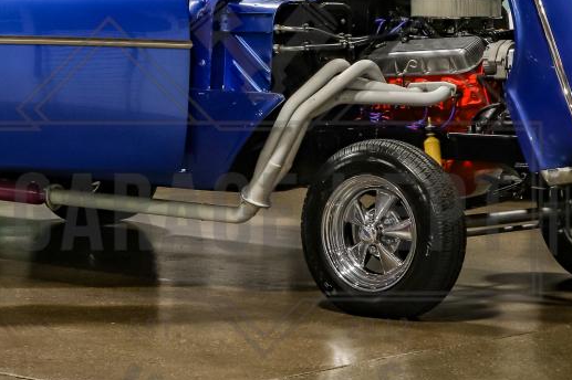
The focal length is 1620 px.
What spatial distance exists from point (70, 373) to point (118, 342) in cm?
56

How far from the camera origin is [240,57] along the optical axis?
22.6 feet

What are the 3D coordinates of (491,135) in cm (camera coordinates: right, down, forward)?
(85, -23, 669)

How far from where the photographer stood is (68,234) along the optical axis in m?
8.84

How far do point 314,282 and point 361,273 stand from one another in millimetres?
534

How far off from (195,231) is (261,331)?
2.91m

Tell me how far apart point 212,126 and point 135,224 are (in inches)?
99.7

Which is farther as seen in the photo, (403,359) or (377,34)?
(377,34)

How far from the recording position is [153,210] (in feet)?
22.8

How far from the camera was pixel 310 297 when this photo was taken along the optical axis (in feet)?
23.1

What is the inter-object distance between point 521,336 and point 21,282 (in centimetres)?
236

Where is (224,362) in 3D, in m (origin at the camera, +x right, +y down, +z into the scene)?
(-0.22, 0.60, 5.73)

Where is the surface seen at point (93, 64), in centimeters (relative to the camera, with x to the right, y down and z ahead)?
(-83, -54, 694)

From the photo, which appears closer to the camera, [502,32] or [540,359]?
[540,359]

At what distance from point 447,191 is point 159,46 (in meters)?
1.42

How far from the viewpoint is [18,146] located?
719 centimetres

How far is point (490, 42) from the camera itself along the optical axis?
690cm

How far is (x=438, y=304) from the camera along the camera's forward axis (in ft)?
21.7

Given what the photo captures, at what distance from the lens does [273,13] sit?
6.77m

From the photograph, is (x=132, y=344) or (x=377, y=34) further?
(x=377, y=34)

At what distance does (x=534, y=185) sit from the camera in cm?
661
